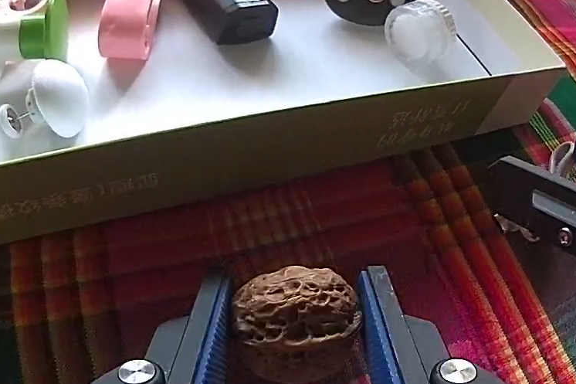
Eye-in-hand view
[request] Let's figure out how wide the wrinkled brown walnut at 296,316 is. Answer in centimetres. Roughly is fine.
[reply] It measures about 3 cm.
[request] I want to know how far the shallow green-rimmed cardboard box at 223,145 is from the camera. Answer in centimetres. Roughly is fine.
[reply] That's 12 cm.
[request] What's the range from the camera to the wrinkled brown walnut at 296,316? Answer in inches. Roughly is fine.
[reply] About 4 in from the camera.
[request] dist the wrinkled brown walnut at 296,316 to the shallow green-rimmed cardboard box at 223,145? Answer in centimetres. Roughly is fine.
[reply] Estimated: 5 cm.
